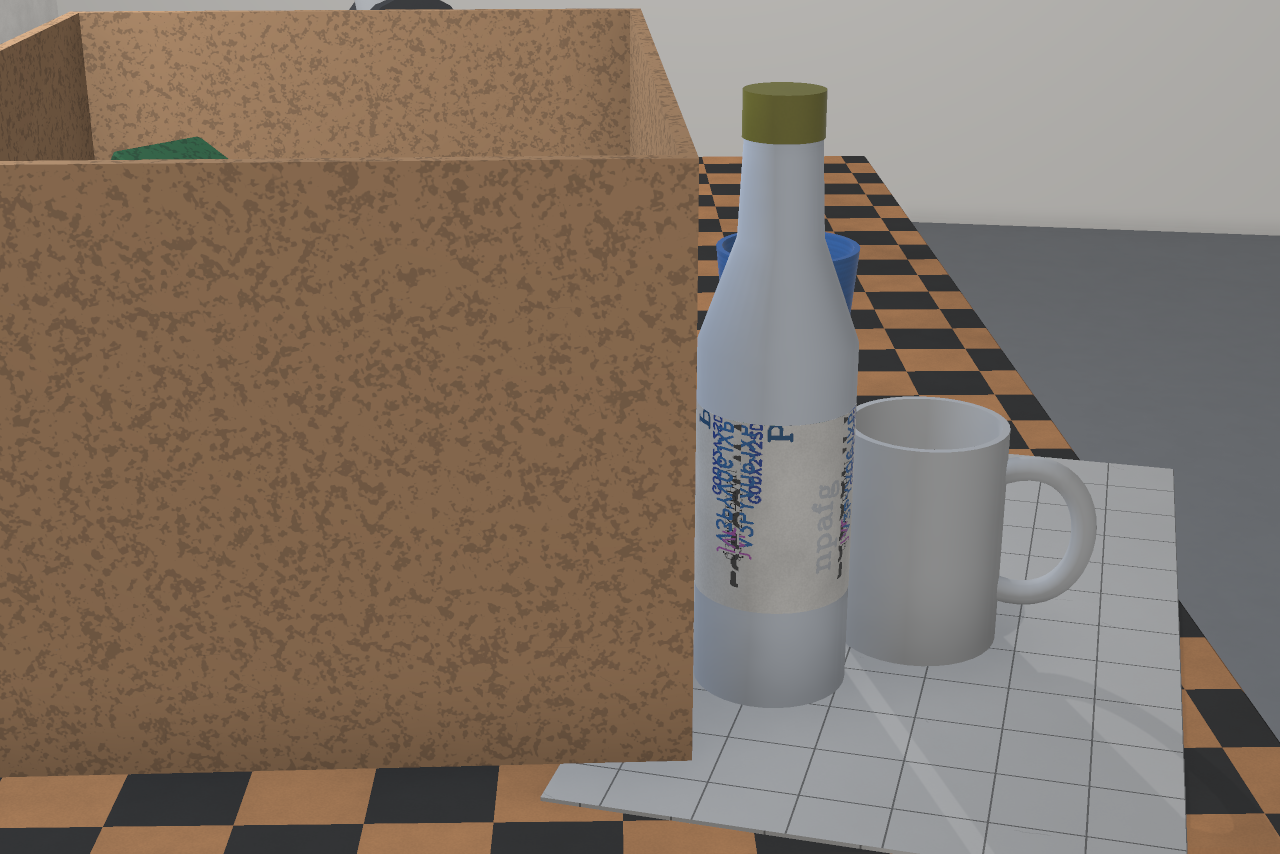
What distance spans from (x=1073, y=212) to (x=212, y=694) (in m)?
3.653

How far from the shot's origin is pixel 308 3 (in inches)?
163.72

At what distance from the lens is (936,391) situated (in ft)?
3.374

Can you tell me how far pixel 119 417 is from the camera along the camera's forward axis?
58.2 cm

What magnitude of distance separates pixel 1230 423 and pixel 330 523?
8.036 feet

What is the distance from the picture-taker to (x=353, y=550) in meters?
0.602

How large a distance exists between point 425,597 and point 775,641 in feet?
0.453

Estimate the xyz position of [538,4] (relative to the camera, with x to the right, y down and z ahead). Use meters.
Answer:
(-0.235, -0.979, 4.072)

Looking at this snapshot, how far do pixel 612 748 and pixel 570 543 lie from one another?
82 mm

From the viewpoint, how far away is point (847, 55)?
399.8cm

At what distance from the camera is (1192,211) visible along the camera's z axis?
3.993 meters

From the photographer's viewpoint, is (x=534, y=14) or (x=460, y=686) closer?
(x=460, y=686)

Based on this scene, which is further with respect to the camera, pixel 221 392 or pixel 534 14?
pixel 534 14

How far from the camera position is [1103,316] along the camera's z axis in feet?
11.075

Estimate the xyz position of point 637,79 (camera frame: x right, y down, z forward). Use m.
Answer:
(-0.001, -0.169, 0.853)

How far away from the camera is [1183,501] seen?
2505 millimetres

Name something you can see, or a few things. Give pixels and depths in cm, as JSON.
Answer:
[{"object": "bottle", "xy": [775, 426], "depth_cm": 63.3}]
